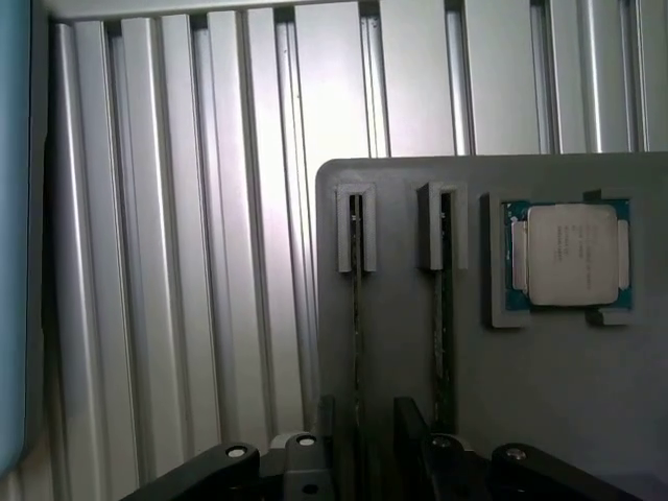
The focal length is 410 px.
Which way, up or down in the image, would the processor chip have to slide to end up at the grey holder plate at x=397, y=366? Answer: down
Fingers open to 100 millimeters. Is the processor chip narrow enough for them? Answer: yes
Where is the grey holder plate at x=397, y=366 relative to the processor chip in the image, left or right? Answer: left
